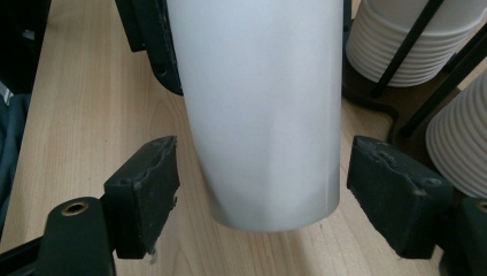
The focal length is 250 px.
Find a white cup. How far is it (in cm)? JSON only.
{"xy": [257, 47], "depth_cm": 7.9}
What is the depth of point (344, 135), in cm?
19.5
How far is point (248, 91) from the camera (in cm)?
8.4
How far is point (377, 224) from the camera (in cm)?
8.0
